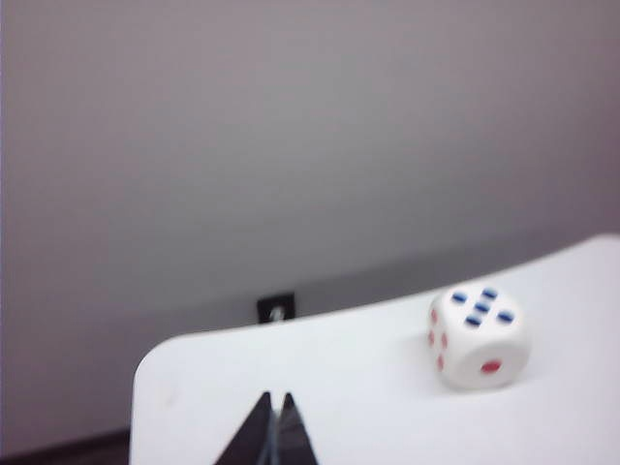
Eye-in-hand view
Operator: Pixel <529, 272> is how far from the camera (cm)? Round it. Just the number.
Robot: 63
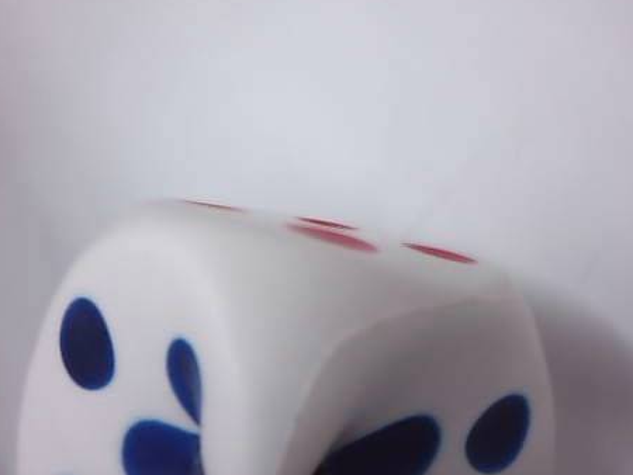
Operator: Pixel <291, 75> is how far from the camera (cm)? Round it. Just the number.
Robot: 24
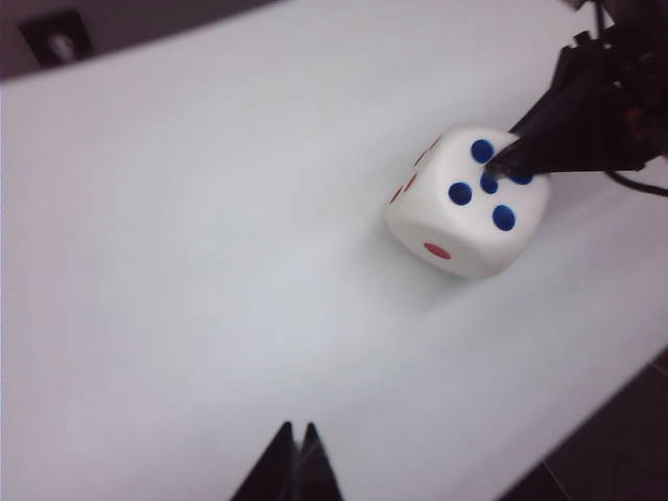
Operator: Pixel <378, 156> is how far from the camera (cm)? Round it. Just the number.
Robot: 42
